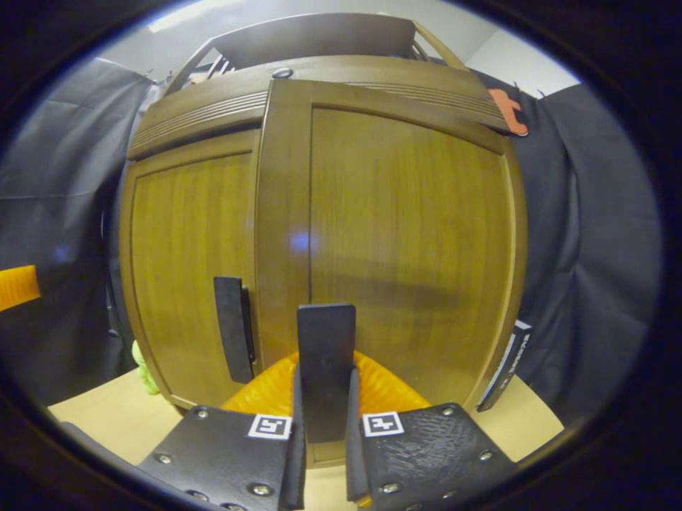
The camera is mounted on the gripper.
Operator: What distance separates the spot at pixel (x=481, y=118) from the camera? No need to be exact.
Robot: It's roughly 0.15 metres from the lens.
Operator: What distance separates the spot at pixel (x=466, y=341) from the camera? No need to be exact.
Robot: It's roughly 0.17 metres from the lens.
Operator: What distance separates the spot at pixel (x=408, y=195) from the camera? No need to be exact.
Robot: It's roughly 0.16 metres from the lens.
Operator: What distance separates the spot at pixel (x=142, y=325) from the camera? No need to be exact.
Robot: It's roughly 0.17 metres from the lens.
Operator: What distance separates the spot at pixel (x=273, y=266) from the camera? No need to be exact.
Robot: It's roughly 0.14 metres from the lens.
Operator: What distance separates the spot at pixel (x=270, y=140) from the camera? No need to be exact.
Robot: It's roughly 0.13 metres from the lens.
